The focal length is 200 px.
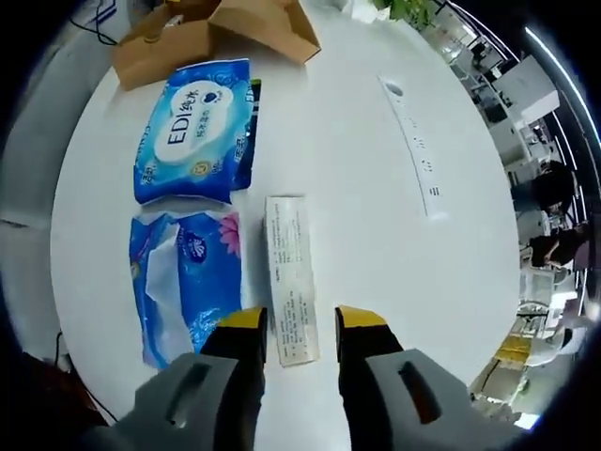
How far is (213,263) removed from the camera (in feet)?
0.40

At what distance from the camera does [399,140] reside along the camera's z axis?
0.25 m

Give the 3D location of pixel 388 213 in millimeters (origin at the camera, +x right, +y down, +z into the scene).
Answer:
(105, -10, 221)

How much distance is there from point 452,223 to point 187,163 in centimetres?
36.2

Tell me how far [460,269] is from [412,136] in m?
0.23

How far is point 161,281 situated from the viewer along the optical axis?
9.8 centimetres

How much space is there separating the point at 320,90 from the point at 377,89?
121 mm

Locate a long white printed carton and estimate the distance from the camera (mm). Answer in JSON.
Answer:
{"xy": [288, 279], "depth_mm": 119}

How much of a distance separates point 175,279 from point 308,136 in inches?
7.75

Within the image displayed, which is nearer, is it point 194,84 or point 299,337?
point 299,337

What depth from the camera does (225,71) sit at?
16.8cm

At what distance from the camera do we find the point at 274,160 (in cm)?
20.0

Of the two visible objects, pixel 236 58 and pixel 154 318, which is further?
pixel 236 58

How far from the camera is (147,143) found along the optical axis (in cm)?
13.5

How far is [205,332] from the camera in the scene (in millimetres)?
101

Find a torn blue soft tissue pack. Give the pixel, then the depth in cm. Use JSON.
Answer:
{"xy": [182, 282], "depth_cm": 10.3}

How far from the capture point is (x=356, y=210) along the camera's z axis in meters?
0.21

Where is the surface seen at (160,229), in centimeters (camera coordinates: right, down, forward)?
(-9.8, 0.5, 11.3)

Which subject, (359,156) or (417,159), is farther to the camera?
(417,159)
